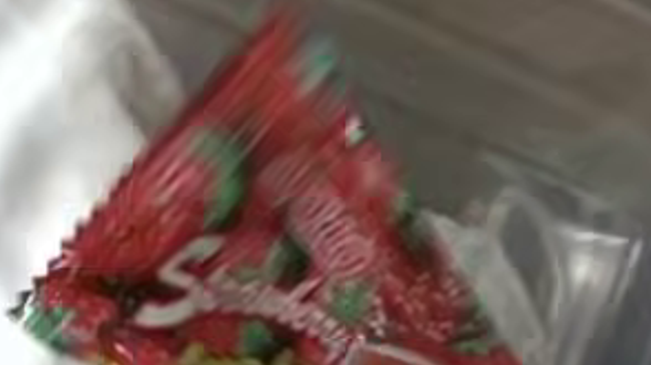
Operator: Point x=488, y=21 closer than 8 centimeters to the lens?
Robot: no
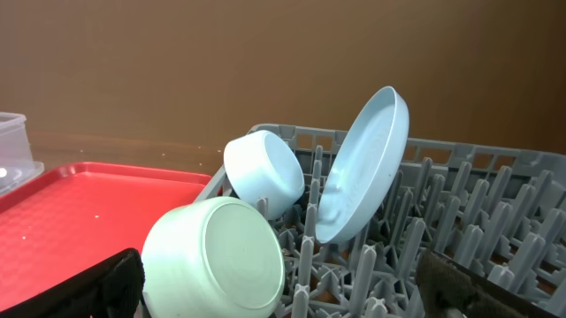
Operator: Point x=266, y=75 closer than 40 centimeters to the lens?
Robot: no
